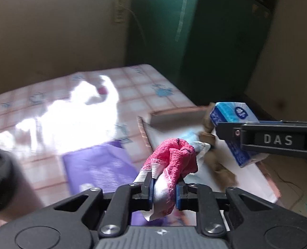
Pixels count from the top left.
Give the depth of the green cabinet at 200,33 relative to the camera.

Around 68.6 cm

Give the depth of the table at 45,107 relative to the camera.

Around 39.5 cm

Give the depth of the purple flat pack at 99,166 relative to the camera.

Around 21.5 cm

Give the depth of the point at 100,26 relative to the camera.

Around 95.3 cm

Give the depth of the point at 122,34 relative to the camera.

Around 107.5 cm

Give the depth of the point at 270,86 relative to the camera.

Around 109.4 cm

